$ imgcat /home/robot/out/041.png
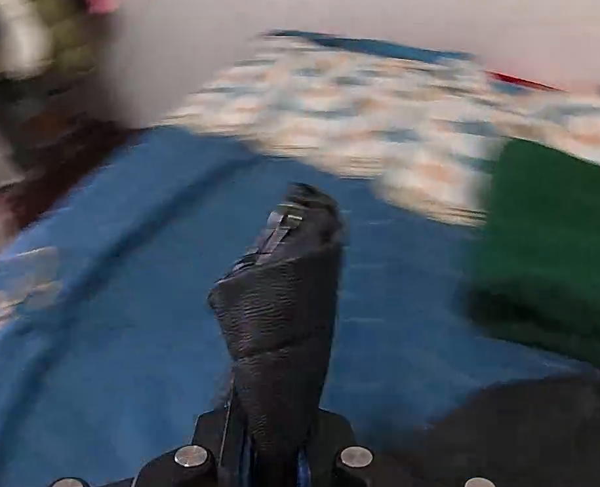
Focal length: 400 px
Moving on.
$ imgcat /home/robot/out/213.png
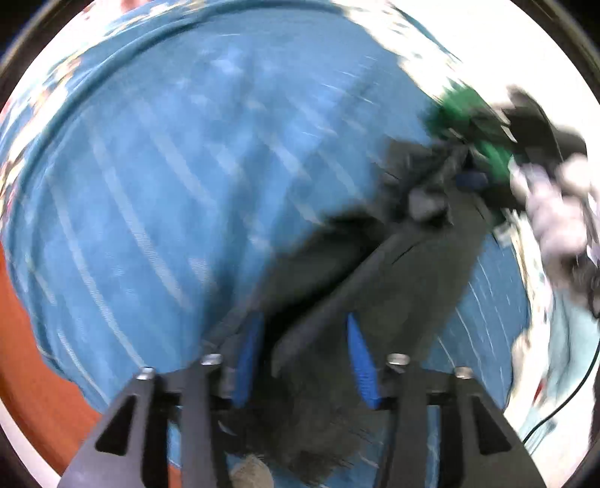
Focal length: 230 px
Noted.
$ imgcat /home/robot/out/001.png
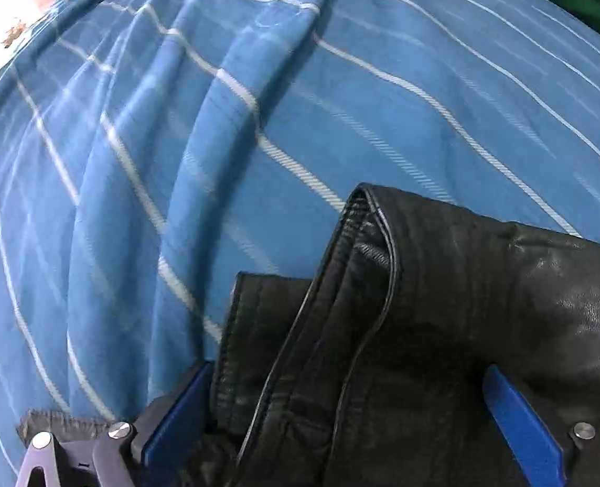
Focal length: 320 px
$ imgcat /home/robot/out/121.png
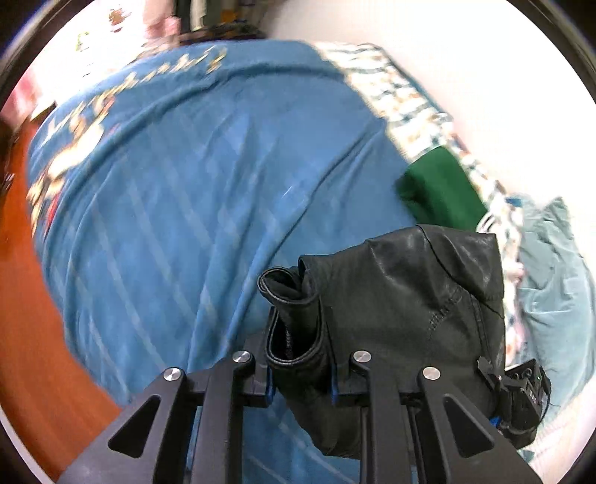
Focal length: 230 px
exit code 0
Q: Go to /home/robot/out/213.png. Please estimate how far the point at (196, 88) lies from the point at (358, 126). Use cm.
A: About 22.2 centimetres.
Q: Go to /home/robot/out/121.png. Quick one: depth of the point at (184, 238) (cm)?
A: Around 28.5 centimetres.
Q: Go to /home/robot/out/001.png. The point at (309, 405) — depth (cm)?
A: Around 8.8 centimetres.
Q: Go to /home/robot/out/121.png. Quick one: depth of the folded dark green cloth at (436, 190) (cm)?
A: Estimated at 41.4 centimetres.
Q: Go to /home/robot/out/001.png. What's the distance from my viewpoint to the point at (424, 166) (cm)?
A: The point at (424, 166) sits about 11.6 centimetres away.
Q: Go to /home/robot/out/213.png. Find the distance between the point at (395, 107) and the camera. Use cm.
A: It's about 32.9 centimetres away.
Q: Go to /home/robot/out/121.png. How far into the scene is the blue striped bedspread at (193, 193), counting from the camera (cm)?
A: Its depth is about 30.8 centimetres.
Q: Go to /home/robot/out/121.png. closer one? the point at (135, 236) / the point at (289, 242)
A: Closer: the point at (135, 236)
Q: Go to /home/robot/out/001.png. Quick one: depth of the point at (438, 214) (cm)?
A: Approximately 9.9 centimetres.
